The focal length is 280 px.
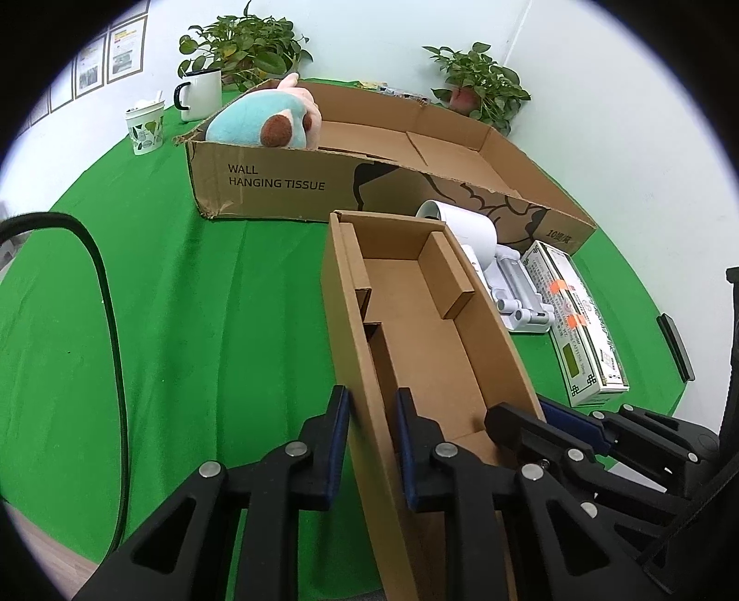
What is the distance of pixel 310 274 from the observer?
196 mm

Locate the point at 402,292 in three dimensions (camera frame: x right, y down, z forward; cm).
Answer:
(1.9, -1.6, 17.2)

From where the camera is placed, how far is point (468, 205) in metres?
0.23

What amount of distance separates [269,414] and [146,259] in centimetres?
16.3

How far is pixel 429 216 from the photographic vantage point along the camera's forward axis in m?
0.22

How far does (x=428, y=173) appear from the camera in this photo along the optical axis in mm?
199

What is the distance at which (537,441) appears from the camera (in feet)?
0.30

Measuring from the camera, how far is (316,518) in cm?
11.0

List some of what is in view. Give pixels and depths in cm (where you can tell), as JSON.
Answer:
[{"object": "paper cup", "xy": [145, 124]}, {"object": "black cable", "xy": [110, 301]}, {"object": "large shallow cardboard box", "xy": [276, 184], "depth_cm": 19.1}, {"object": "long open cardboard box", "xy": [415, 323], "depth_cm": 16.0}, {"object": "mug", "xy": [200, 94]}]

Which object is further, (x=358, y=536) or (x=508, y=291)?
(x=508, y=291)

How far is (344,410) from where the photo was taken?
10.0cm

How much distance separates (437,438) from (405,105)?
548mm

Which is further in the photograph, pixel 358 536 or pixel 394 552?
pixel 358 536

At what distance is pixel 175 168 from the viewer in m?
0.25

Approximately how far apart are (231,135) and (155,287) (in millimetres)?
126

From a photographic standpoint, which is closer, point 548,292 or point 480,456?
point 480,456

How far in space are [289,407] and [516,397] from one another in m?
0.12

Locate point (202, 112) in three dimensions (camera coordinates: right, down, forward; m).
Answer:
(-0.327, -0.396, 0.359)
